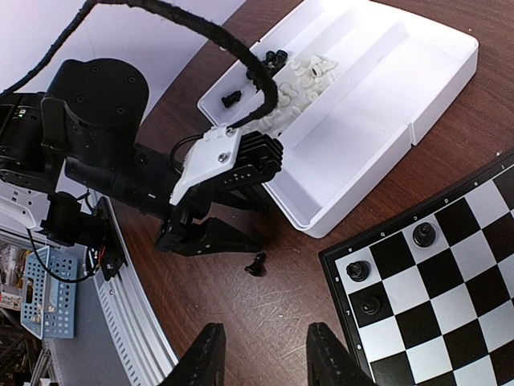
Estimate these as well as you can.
### Lateral offset, tool tip to the small black plastic chessman at column 357, row 269? Tell me briefly.
Probably 7.3 cm right.

### How far into the scene is the small black plastic chessman at column 357, row 269, counting from the camera? Tell me briefly.
Looks like 19.7 cm.

### Is the fingertip distance to the black-and-grey chessboard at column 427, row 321 shorter than 34 cm? (yes/no)
yes

### After going 40 cm forward, am I still short of the white rectangular divided plastic tray at column 405, row 64? (yes/no)
no

### which way to nudge the arm for the white rectangular divided plastic tray at column 405, row 64, left or right
Tell me briefly.
Right, I think.

